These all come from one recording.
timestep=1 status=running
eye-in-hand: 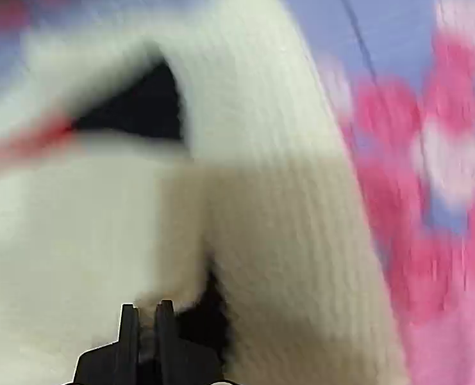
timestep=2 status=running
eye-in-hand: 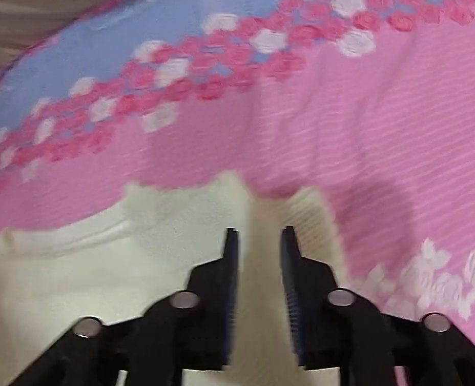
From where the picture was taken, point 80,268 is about 231 millimetres away.
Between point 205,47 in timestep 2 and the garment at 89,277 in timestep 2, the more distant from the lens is point 205,47 in timestep 2.
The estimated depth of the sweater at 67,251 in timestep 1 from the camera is 153 millimetres.
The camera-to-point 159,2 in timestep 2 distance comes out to 381 millimetres.
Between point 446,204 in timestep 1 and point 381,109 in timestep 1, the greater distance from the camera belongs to point 381,109 in timestep 1.
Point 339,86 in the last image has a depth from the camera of 232 millimetres.
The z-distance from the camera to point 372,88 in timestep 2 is 221 millimetres.
